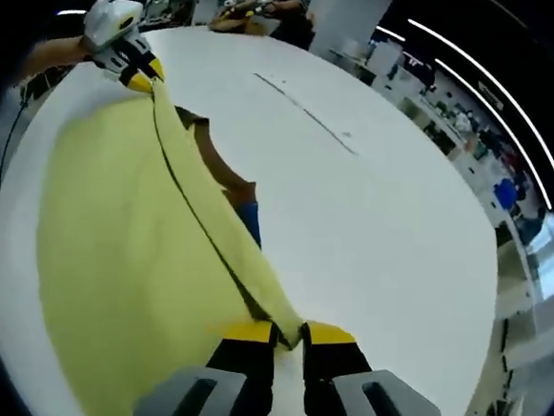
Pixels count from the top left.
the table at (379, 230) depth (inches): 7.1
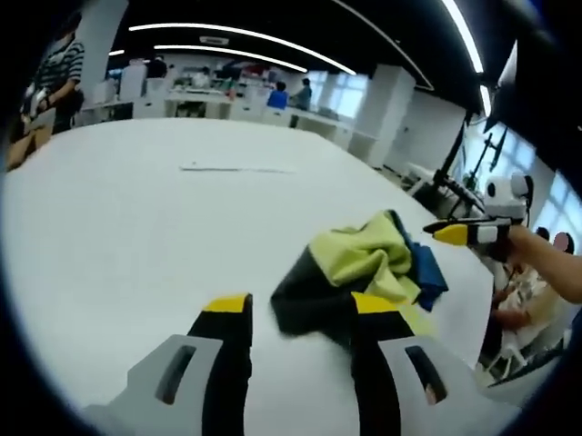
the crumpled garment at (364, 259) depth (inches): 8.0
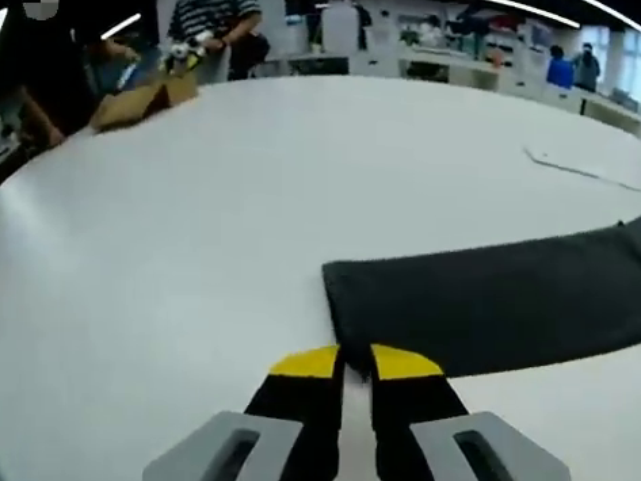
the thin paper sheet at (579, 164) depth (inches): 12.7
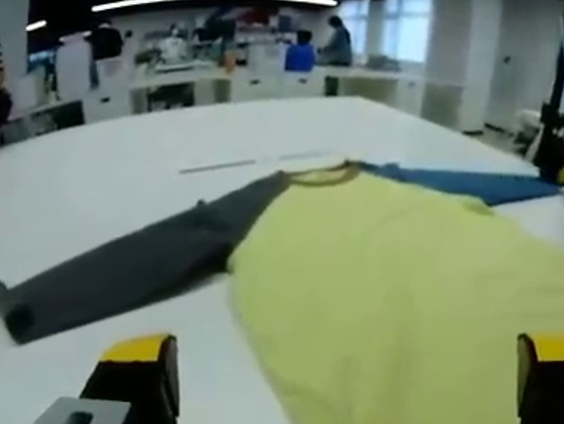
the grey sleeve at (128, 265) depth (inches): 11.6
